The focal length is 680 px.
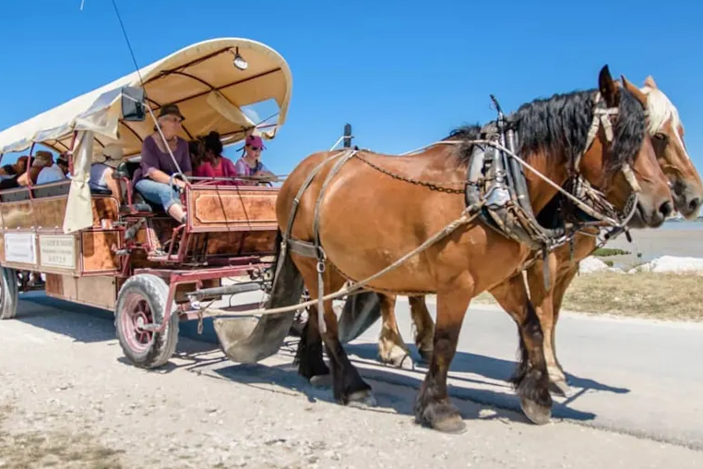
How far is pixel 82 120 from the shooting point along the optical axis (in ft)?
21.9

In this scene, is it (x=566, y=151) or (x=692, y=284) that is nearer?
(x=566, y=151)

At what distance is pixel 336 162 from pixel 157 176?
2202mm

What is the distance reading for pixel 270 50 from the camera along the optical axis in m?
7.13

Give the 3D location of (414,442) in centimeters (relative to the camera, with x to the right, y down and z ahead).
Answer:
(40, 132, 429)

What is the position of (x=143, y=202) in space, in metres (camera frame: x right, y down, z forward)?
(-2.13, -0.33, 7.11)

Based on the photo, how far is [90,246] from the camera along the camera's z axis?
23.7 ft

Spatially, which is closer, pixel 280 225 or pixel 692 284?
pixel 280 225

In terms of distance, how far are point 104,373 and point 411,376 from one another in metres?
2.83

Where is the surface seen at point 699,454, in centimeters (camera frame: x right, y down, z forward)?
(208, 132, 397)

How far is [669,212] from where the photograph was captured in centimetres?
393

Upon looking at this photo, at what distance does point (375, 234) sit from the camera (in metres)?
4.77

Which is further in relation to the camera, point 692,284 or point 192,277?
point 692,284

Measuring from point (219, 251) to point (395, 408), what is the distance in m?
2.72

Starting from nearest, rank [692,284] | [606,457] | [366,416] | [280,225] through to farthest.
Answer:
1. [606,457]
2. [366,416]
3. [280,225]
4. [692,284]

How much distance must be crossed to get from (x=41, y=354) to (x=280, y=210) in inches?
127

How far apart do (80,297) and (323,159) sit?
401 cm

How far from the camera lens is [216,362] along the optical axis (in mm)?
6881

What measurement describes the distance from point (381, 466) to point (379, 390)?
1.82 m

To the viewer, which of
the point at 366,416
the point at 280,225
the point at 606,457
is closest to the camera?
the point at 606,457

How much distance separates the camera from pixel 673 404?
498cm

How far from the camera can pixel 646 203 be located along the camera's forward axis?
153 inches

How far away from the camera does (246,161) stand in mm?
8497
